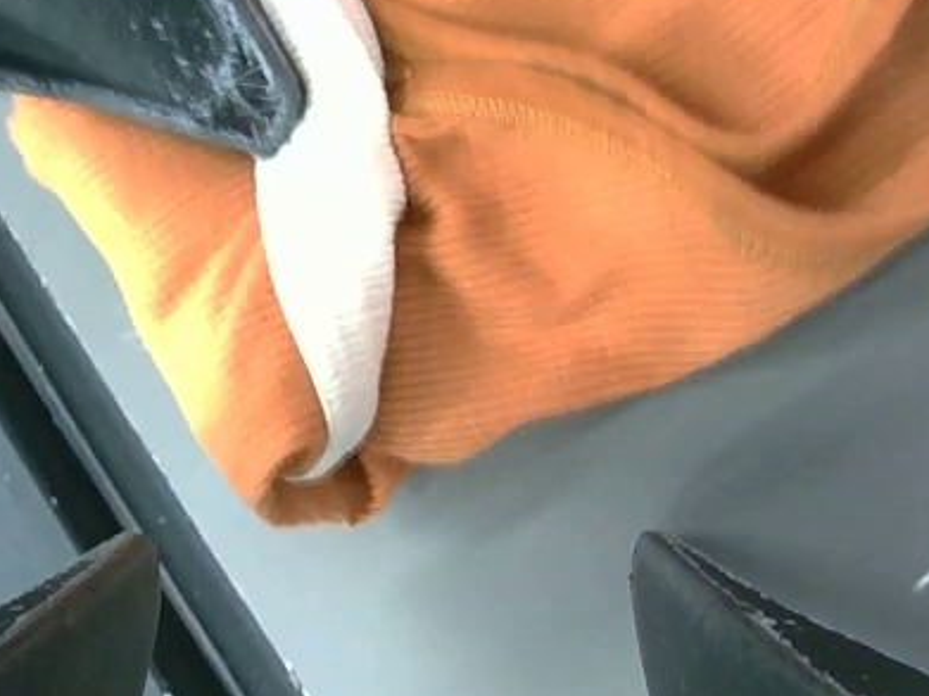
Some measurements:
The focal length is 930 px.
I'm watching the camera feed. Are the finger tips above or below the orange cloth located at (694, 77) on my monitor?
below

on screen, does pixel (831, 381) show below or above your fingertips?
above

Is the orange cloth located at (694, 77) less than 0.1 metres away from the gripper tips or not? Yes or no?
yes

